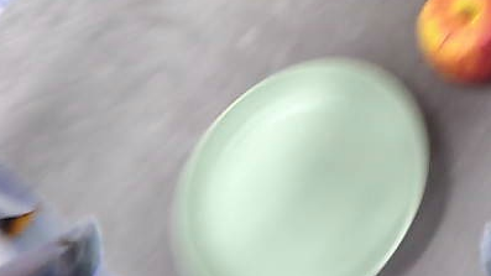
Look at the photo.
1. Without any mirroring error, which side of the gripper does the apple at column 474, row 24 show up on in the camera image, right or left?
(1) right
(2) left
1
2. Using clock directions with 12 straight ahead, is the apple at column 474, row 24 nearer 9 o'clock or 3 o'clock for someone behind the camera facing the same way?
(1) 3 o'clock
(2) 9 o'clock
1
